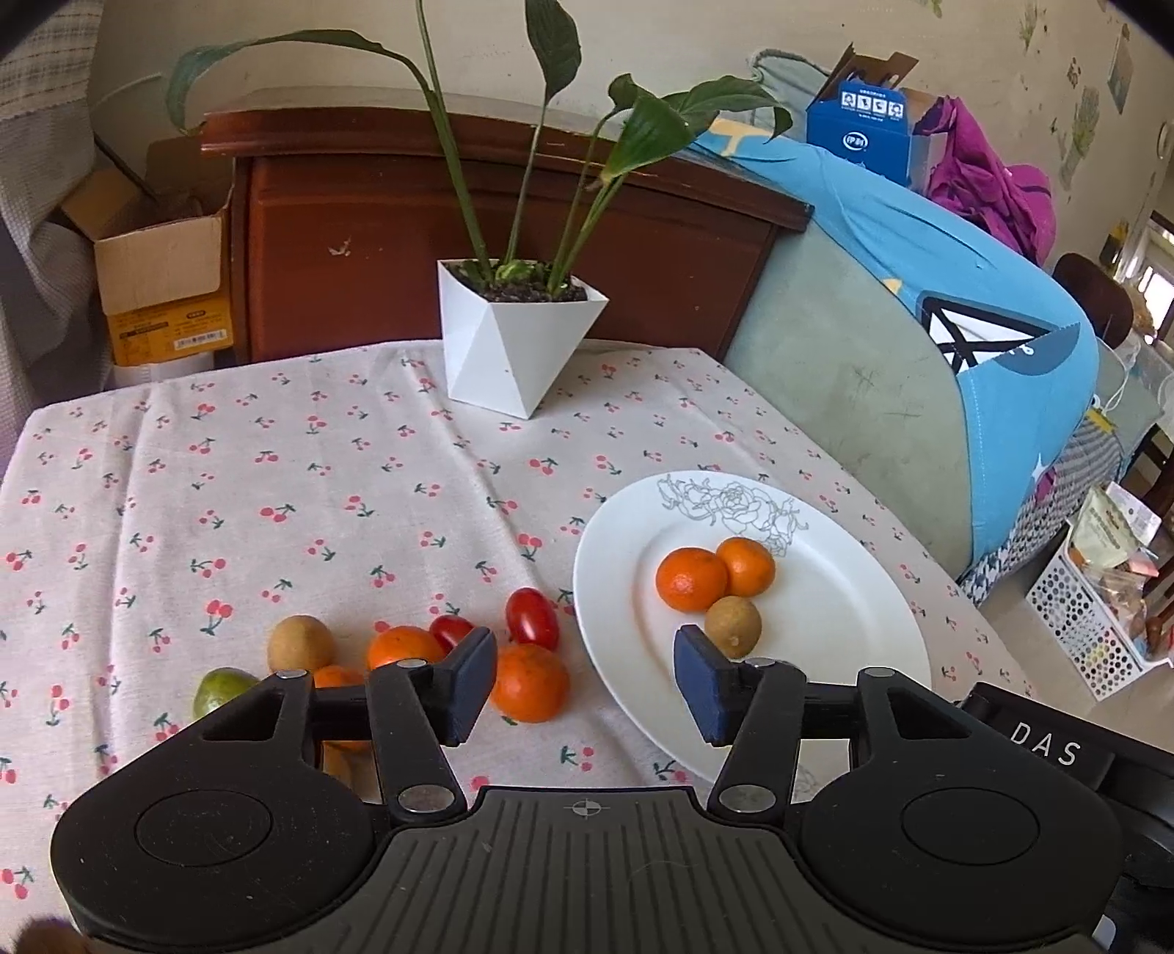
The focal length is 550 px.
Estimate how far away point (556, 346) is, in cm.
32.6
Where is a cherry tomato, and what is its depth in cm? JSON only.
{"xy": [532, 621], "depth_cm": 22.0}
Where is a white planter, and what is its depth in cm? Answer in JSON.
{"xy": [507, 352], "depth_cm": 30.9}
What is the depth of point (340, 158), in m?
0.25
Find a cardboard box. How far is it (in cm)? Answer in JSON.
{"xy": [866, 120], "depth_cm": 44.0}
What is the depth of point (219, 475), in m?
0.24
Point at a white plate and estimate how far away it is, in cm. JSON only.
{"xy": [833, 610], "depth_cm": 28.3}
